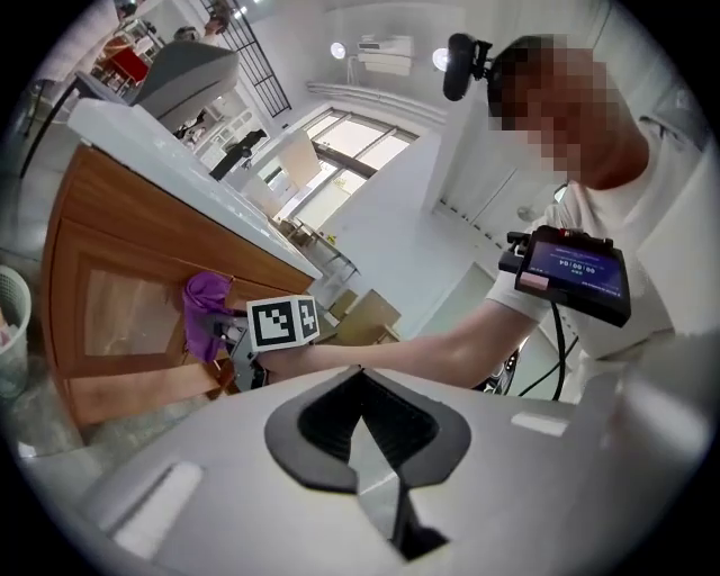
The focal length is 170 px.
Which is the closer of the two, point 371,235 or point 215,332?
point 215,332

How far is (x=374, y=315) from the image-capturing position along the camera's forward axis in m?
2.652

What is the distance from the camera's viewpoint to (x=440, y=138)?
122.83 inches

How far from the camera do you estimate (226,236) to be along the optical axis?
0.225m

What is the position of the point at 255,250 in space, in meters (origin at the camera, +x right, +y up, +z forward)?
(-0.202, 0.065, 0.296)

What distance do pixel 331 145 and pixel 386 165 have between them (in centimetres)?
202.1

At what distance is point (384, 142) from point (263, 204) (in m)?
3.460

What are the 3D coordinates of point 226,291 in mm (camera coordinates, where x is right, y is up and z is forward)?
(-212, -13, 229)

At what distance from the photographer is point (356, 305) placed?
2716 millimetres

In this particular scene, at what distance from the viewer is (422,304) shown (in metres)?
2.650

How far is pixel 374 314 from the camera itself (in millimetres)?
2656

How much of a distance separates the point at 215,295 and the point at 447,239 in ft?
10.534

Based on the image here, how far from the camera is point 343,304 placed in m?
2.718

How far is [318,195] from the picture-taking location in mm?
3637

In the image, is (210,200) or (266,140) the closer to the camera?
(210,200)

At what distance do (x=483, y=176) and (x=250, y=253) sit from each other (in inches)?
104.88
